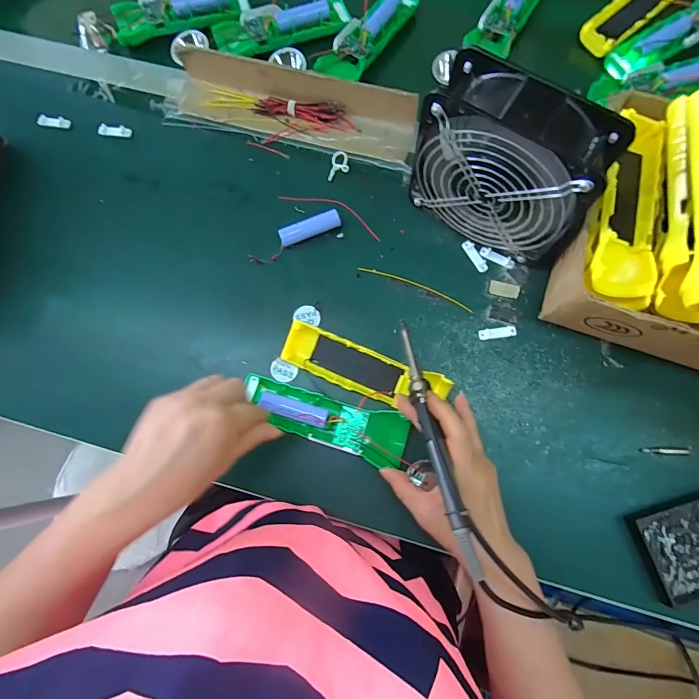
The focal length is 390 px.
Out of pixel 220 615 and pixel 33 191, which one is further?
pixel 33 191

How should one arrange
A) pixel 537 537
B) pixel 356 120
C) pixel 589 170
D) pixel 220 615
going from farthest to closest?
1. pixel 356 120
2. pixel 537 537
3. pixel 589 170
4. pixel 220 615

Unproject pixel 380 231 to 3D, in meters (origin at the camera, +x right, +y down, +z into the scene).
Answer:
(0.035, -0.129, 0.424)

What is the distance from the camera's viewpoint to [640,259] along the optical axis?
0.318m

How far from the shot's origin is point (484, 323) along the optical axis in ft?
1.303

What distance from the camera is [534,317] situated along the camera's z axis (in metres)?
0.393

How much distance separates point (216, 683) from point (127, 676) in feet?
0.124

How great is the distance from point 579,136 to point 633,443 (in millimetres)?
280

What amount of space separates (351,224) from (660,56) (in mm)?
432

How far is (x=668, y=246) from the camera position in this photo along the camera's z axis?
0.309m

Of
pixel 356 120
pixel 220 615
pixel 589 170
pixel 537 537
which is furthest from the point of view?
pixel 356 120

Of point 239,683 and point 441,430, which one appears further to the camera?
point 441,430

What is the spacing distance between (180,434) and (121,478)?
0.045m

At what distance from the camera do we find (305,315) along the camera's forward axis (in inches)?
16.16

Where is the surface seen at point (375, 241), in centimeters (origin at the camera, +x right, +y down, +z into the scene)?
(2.8, -11.7, 42.0)

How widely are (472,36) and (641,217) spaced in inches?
12.33

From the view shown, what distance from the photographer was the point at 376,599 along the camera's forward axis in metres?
0.237

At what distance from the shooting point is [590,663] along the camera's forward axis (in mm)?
483

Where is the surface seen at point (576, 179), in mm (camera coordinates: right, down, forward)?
(166, -124, 278)

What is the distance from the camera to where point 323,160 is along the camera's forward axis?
447 millimetres

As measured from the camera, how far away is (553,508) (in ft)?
1.201

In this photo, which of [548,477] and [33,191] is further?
[33,191]

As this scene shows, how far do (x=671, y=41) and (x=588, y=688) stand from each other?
0.789m
